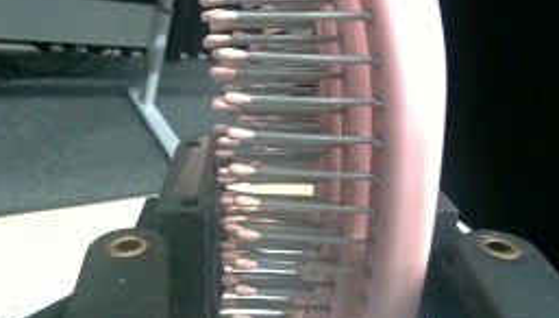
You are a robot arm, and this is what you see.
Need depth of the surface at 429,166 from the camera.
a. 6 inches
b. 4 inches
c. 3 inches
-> c
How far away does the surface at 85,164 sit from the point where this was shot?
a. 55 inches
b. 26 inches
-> a
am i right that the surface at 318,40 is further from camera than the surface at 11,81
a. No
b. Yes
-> a
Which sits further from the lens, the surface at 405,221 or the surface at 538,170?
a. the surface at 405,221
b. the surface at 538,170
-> b
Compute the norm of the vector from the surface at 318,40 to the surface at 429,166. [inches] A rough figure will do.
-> 1 inch
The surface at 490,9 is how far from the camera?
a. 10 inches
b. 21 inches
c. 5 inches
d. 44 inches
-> d
